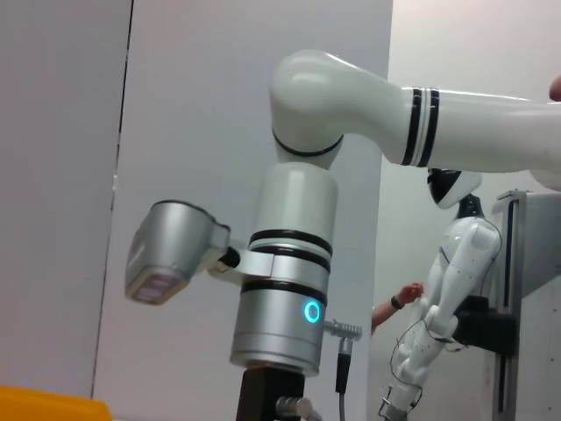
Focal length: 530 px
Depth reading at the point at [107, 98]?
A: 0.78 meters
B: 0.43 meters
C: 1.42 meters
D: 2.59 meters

A

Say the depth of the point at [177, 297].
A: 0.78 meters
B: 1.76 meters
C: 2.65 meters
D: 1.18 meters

A

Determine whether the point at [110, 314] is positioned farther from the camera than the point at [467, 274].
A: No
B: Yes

A

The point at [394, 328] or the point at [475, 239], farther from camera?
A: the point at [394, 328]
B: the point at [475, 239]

A

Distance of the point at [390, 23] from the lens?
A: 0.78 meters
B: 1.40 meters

A

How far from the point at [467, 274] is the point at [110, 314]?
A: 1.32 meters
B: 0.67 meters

A

